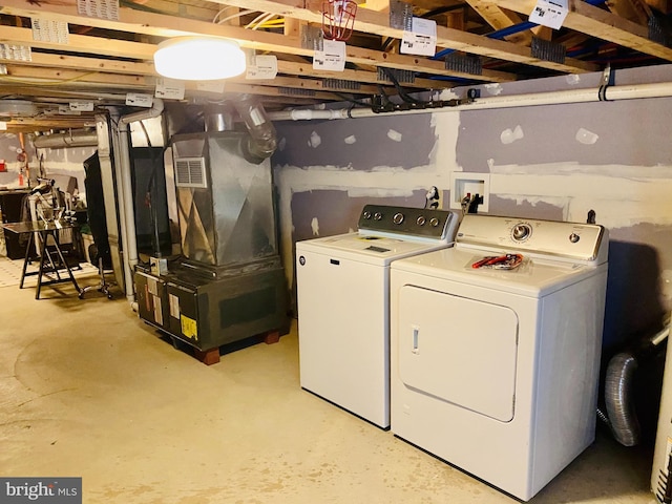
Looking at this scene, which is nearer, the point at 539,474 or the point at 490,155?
the point at 539,474

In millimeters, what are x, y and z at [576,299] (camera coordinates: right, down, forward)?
(1004, 199, 2141)

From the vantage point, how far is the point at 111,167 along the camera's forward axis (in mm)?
4621

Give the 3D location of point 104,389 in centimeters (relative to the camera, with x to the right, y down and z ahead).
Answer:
(-143, 84, 316)

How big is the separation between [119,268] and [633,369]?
438cm

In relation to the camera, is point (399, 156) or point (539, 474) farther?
point (399, 156)

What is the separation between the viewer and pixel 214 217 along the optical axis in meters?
3.46

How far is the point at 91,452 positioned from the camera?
251 centimetres

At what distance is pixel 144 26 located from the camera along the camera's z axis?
1656 mm

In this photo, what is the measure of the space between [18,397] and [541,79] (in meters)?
3.48

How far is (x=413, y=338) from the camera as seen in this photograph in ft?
7.68

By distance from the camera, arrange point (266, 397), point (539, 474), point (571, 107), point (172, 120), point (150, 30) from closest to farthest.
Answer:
point (150, 30)
point (539, 474)
point (571, 107)
point (266, 397)
point (172, 120)

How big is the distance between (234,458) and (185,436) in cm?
35

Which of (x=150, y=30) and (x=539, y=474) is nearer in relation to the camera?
(x=150, y=30)

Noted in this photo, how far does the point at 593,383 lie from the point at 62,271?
18.9 feet

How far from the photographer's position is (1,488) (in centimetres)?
227

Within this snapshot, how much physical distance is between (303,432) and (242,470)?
411 mm

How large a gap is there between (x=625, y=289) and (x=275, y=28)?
81.2 inches

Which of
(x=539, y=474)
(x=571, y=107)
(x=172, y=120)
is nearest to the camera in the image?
(x=539, y=474)

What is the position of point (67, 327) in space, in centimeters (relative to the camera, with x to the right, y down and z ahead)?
(-223, 62, 426)

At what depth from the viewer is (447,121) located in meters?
3.06

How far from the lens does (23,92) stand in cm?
320

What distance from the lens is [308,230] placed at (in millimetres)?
4129
